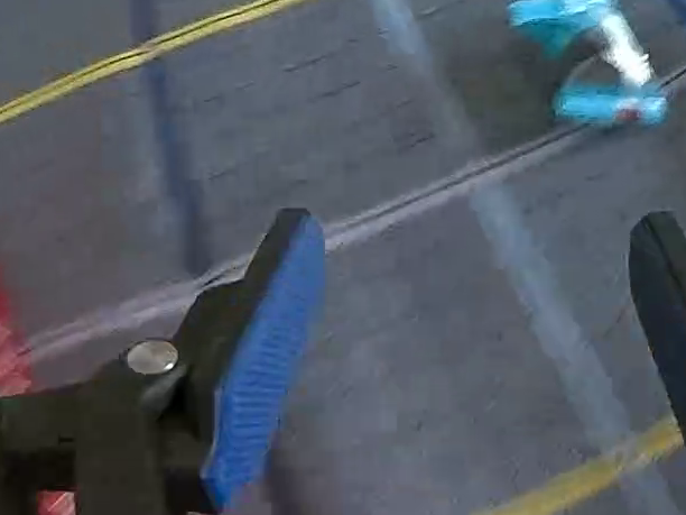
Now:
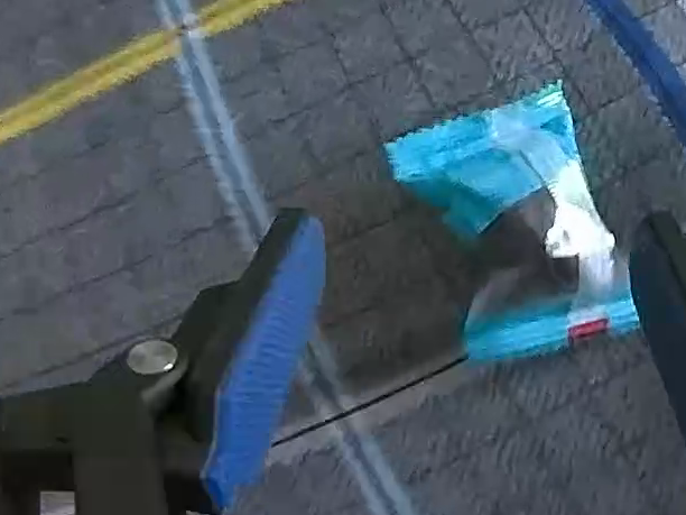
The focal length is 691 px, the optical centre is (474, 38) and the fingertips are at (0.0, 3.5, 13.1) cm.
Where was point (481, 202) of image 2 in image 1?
[564, 29]
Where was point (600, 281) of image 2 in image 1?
[635, 85]
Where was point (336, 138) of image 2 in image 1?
[473, 18]
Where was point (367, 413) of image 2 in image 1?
[492, 172]
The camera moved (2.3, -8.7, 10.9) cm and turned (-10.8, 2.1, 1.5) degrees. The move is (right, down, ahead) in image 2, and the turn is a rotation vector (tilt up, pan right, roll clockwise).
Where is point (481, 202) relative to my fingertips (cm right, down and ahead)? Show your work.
In image 1: (564, 29)
Lens distortion: small
Without the rotation = (564, 29) rotated by (10.8, -2.1, -1.5) degrees = (538, -105)
Shift in y = -105 − 202 = -307 px
Pixels from centre = -105 − 38 = -143 px
Depth = (focal length × move down − pixels from centre × move ahead) / shift = (691 × (-8.7) − (-143) × 10.9) / (-307) = (-6011.7 − (-1558.7)) / (-307) = -4453 / (-307) = 14.5 cm
Right of the camera = (x − centre x) × depth / focal length = (481 − 474) × 14.5 / 691 = 0.1 cm
Down from the camera = (y − centre y) × depth / focal length = (202 − 38) × 14.5 / 691 = 3.4 cm
From the fingertips = (right, down, depth) − fingertips = (0.1, 3.4, 14.5) − (0.0, 3.5, 13.1) = (0.1, -0.1, 1.4) cm
Would closing now pinch that exact spot? maybe
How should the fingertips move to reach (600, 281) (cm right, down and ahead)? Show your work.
In image 1: (635, 85)
Lens distortion: noticeable, but triangulation still works here
Without the rotation = (635, 85) rotated by (10.8, -2.1, -1.5) degrees = (609, -49)
Shift in y = -49 − 281 = -330 px
Pixels from centre = -49 − 38 = -87 px
Depth = (focal length × move down − pixels from centre × move ahead) / shift = (691 × (-8.7) − (-87) × 10.9) / (-330) = (-6011.7 − (-948.3)) / (-330) = -5063.4 / (-330) = 15.3 cm
Right of the camera ≈ 2.9 cm
Down from the camera ≈ 5.7 cm
From the fingertips = (right, down, depth) − fingertips = (2.9, 5.7, 15.3) − (0.0, 3.5, 13.1) = (2.9, 2.2, 2.2) cm
Would closing now pinch that exact spot? no
